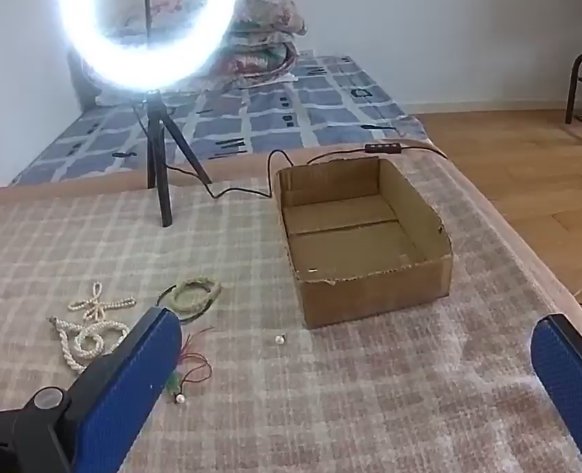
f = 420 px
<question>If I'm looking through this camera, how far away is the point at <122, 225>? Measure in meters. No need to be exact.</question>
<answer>Approximately 0.63 m.</answer>
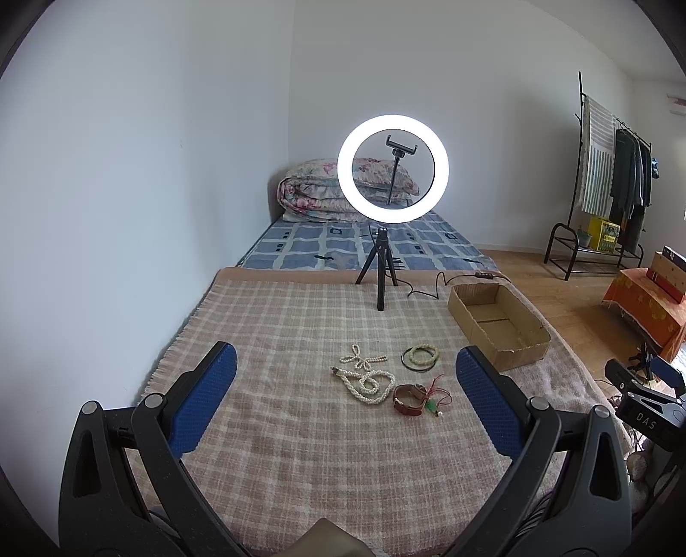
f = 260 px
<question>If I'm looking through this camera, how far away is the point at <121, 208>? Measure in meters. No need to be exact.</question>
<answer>Approximately 0.33 m.</answer>
